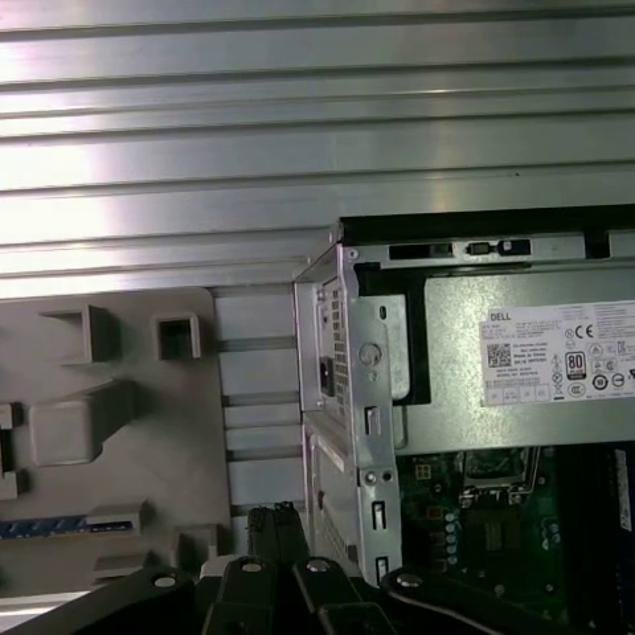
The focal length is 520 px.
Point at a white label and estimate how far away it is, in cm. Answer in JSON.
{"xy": [568, 351], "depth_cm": 22.8}
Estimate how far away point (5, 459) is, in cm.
36.9
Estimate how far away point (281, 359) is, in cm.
38.5
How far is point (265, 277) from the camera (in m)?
0.387
